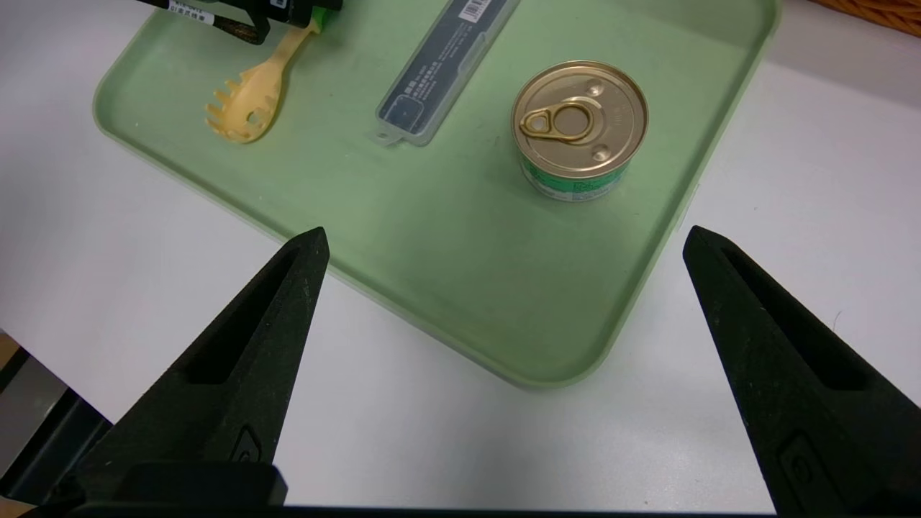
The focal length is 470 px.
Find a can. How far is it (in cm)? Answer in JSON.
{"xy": [580, 112], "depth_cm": 23.4}
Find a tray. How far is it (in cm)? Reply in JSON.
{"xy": [509, 268], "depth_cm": 25.4}
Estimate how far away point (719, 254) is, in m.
0.100
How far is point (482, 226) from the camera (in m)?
0.263
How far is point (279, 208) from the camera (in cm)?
28.8
